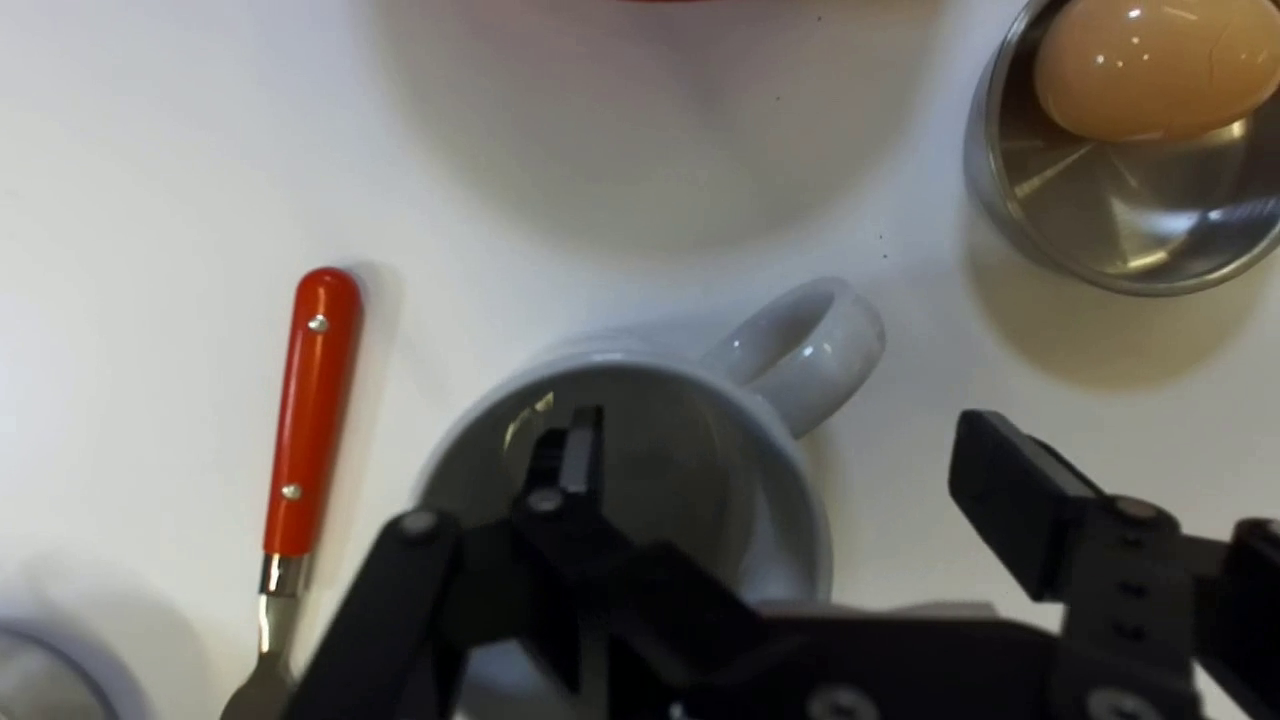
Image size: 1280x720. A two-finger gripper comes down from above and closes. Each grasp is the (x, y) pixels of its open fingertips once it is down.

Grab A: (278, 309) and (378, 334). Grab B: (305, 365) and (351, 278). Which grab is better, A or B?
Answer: A

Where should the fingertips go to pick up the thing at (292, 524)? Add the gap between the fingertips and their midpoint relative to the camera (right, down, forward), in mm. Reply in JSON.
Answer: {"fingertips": [[245, 424], [371, 450]], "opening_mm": 39, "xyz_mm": [-103, 23, 228]}

